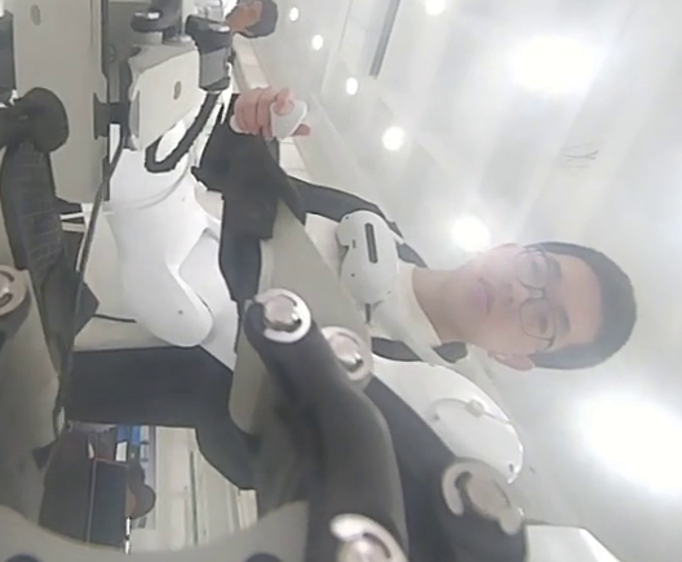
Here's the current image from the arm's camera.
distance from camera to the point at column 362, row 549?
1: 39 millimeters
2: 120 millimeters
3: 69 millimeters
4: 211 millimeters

3

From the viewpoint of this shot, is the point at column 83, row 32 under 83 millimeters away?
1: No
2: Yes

1

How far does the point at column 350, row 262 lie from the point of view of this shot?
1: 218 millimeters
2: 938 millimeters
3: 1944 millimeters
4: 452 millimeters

2

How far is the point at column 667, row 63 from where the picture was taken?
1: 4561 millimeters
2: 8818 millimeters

1

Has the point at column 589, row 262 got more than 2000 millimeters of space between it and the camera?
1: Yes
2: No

2

